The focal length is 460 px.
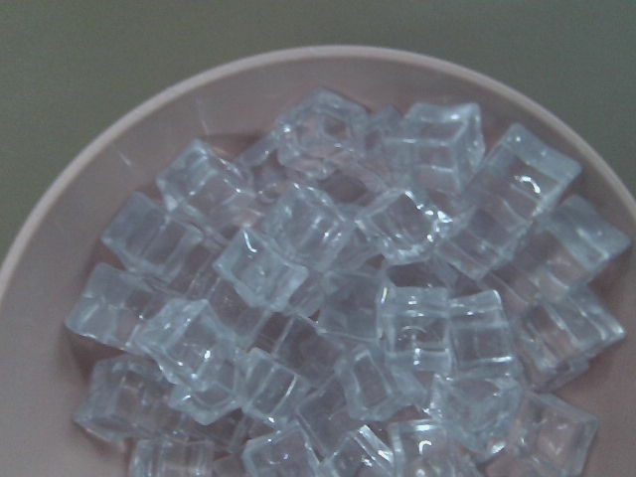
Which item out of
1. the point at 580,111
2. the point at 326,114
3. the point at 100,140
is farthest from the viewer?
the point at 580,111

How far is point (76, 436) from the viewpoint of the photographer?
0.515 ft

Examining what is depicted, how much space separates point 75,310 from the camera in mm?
153

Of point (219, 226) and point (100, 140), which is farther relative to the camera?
point (219, 226)

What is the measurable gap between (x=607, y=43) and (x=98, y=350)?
275 mm

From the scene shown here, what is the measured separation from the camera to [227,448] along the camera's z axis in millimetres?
176

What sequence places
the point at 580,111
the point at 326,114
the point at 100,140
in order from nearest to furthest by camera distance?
the point at 100,140 < the point at 326,114 < the point at 580,111

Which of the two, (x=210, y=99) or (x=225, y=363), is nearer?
(x=210, y=99)

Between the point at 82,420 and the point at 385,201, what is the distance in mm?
128

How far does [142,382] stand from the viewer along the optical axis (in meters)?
0.16

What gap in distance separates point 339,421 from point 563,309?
8.9cm

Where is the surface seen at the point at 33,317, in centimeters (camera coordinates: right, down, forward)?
(-8.6, 2.3, 13.9)

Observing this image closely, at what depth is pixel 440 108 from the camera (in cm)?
14.5

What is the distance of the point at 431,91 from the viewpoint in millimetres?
142

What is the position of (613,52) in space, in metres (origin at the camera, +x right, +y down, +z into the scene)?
(0.150, -0.096, 0.234)

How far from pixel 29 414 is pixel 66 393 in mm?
15

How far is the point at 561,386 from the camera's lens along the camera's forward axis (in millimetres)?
168

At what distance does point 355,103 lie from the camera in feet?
0.50

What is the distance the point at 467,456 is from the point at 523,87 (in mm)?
175

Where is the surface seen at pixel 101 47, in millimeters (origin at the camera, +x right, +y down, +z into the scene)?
(-107, -96, 227)

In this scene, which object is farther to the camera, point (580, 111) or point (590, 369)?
point (580, 111)

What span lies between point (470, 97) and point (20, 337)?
0.15 m

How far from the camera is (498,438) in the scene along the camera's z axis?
0.17m
